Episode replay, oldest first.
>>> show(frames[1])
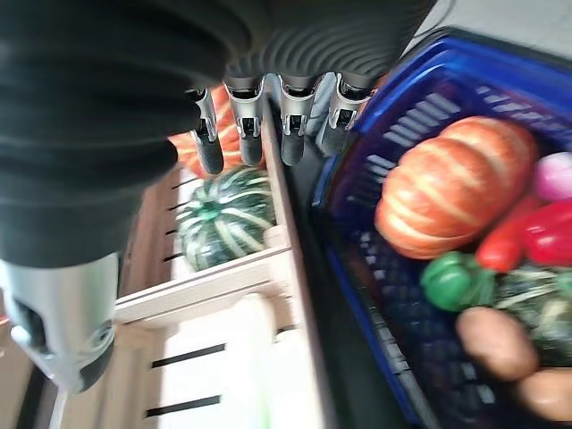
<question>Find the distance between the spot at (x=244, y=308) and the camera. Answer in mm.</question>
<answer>486 millimetres.</answer>
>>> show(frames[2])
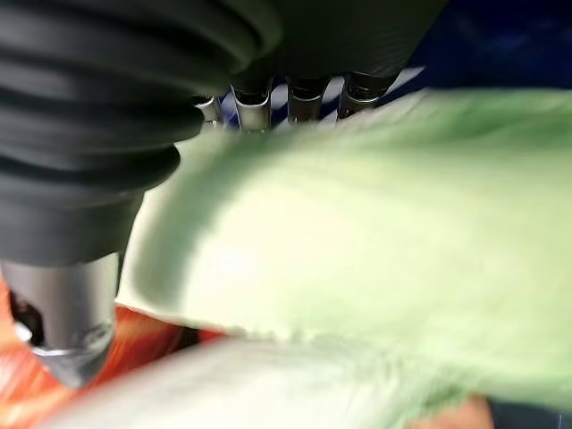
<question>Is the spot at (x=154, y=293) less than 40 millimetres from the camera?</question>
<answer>No.</answer>
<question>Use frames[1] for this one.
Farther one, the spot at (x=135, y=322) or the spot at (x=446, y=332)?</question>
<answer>The spot at (x=135, y=322).</answer>
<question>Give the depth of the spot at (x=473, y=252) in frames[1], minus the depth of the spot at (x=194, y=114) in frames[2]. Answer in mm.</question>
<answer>381 millimetres.</answer>
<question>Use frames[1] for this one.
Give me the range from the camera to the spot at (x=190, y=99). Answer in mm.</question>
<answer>66 millimetres.</answer>
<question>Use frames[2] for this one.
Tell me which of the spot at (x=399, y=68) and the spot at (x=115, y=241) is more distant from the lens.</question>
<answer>The spot at (x=399, y=68).</answer>
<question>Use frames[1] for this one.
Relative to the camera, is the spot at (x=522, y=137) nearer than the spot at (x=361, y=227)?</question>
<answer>Yes.</answer>
